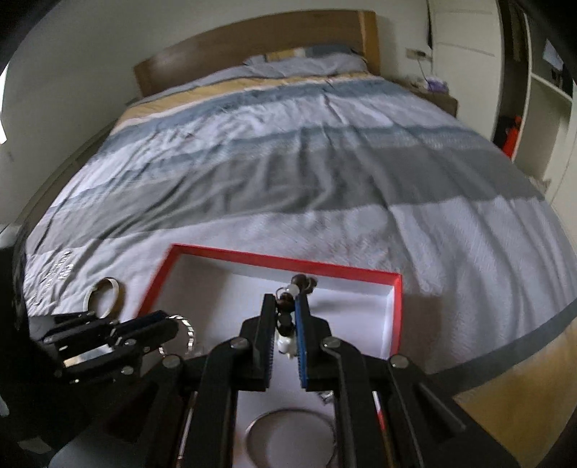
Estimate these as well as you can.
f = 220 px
Determine whether point x=180, y=277 or point x=240, y=61 is closer to the camera. Use a full sentence.
Answer:
Between point x=180, y=277 and point x=240, y=61, the one that comes first in depth is point x=180, y=277.
Determine whether point x=213, y=351 or point x=346, y=93 is closer to the camera. Use a full sentence.
Answer:
Between point x=213, y=351 and point x=346, y=93, the one that comes first in depth is point x=213, y=351.
Determine whether point x=124, y=88 or point x=146, y=132 is closer to the camera. Use a full sentence.
Answer:
Between point x=124, y=88 and point x=146, y=132, the one that comes first in depth is point x=146, y=132.
the depth at point x=421, y=212? Use a full sentence.
Answer:
The range from the camera to point x=421, y=212 is 217 mm.
